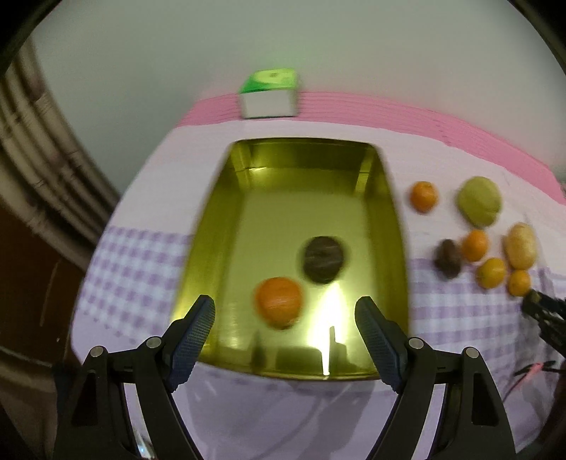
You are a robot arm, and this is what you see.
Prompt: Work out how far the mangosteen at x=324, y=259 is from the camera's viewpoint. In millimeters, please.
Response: Roughly 180 mm

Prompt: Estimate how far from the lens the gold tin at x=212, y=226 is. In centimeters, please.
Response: Roughly 20.4 cm

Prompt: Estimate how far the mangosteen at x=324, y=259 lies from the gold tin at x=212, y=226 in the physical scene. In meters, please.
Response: Roughly 0.110 m

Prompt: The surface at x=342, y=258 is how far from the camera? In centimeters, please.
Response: Roughly 18.0 cm

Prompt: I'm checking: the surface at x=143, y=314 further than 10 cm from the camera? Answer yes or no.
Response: Yes

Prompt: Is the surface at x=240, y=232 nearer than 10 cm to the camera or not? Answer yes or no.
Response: No

